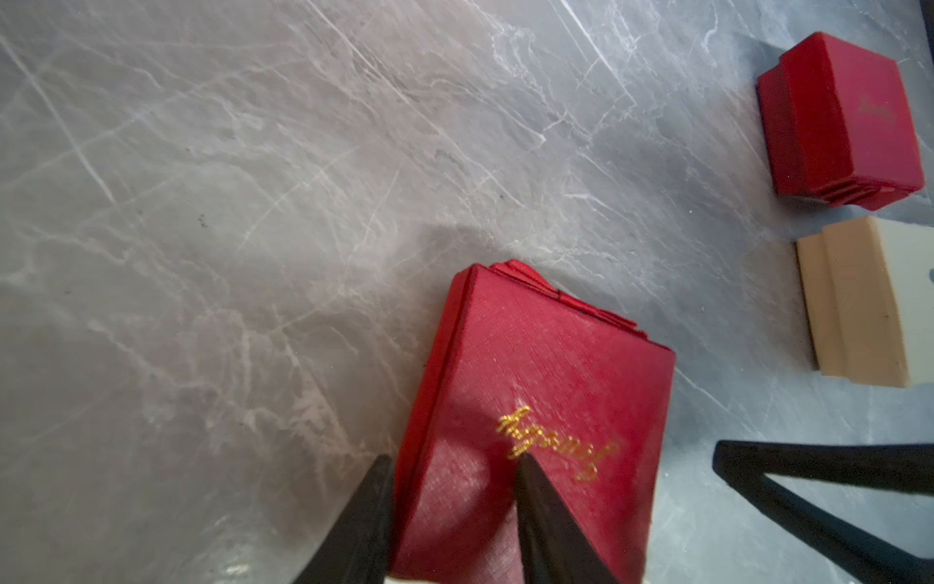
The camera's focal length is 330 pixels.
How far must I push the gripper forward so the fingertips line up with the box seen at (545, 384)? Tell me briefly. 1.7 centimetres.
left/right + up/down from the gripper axis to the box seen at (545, 384)
Reply in plain English. 2.8 centimetres to the right and 1.6 centimetres up in the tool frame.
